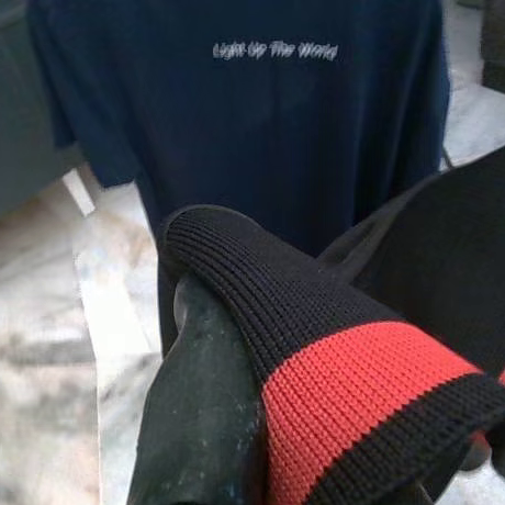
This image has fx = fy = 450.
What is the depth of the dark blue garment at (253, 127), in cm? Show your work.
Real size ≈ 43.2 cm
Opposite edges: (55, 127), (442, 127)
Size in pixels = 442 − 55 = 387 px
Depth = focal length × real size / size in pixels = 450 × 43.2 / 387 = 50.2 cm
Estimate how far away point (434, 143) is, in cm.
46.9
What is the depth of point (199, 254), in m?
0.09
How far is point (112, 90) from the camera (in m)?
0.48
